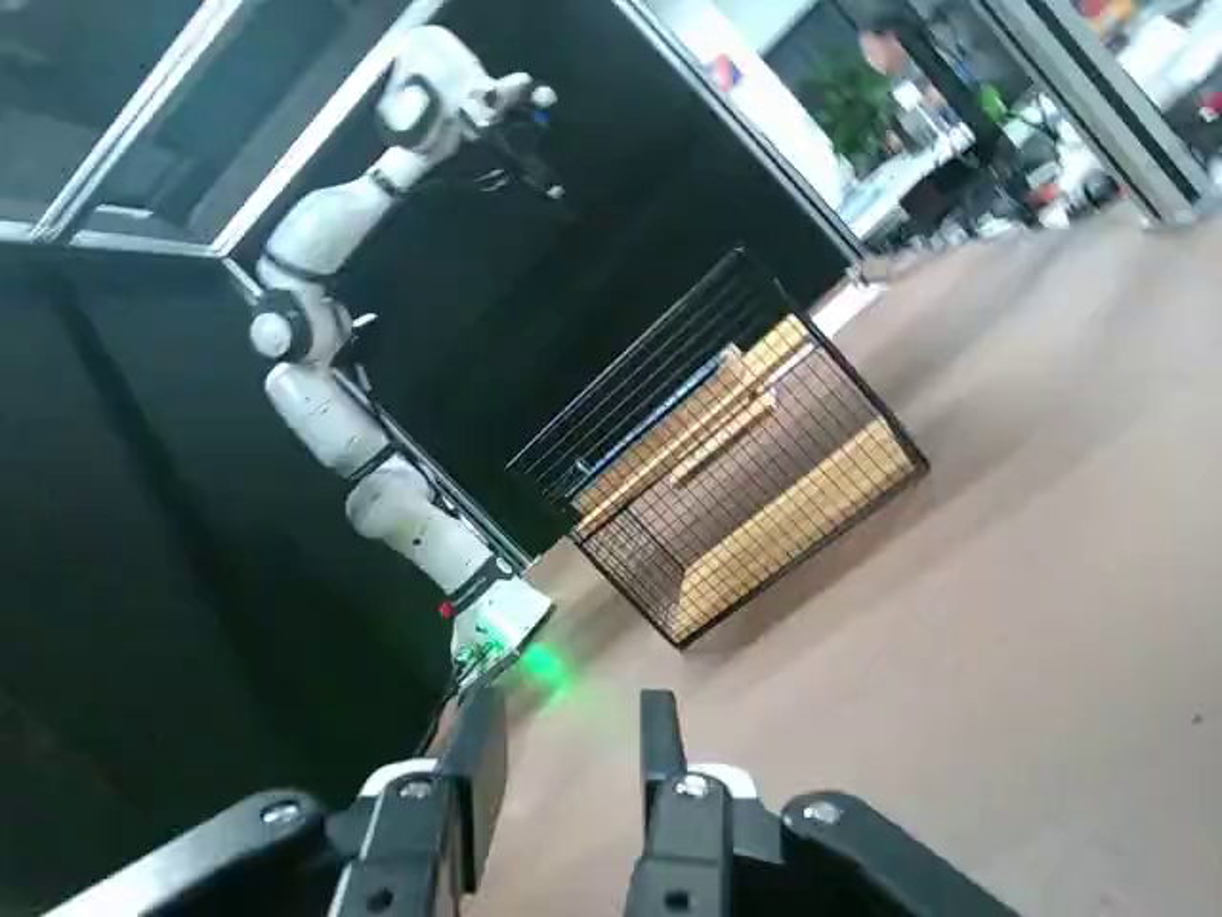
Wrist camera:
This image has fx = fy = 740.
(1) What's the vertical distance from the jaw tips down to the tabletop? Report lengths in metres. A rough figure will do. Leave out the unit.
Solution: 0.21
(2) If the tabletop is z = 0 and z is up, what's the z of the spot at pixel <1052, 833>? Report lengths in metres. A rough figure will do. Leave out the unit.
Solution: 0.00
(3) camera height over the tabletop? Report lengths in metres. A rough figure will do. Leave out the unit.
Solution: 0.26
